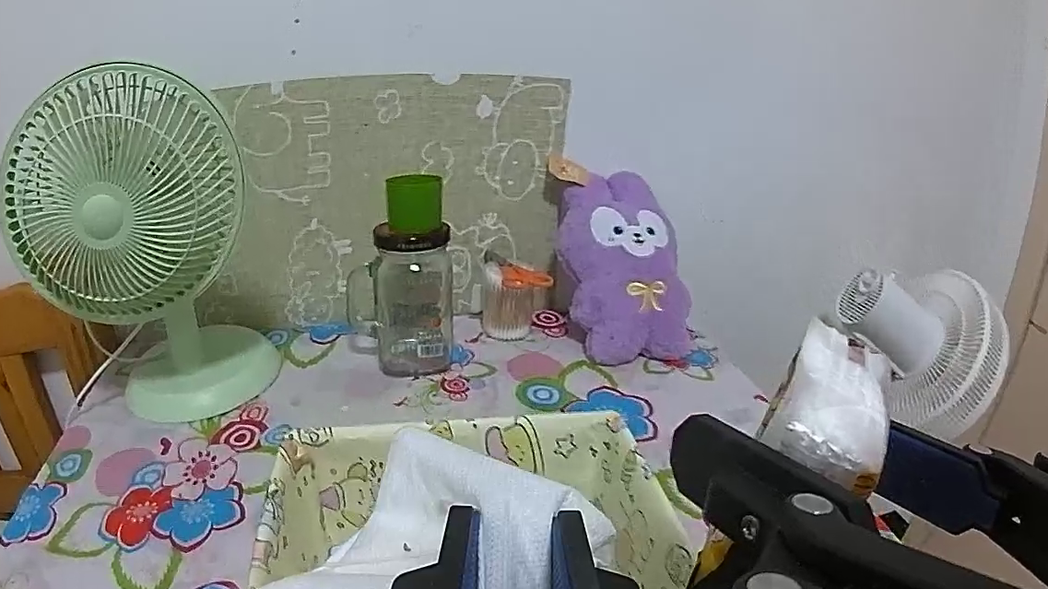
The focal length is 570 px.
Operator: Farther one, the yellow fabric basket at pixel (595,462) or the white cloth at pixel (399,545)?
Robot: yellow fabric basket
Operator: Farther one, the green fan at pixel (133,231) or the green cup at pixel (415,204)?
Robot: green cup
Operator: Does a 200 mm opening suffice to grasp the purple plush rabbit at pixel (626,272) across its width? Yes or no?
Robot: yes
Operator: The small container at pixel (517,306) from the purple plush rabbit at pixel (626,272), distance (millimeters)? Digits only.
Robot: 121
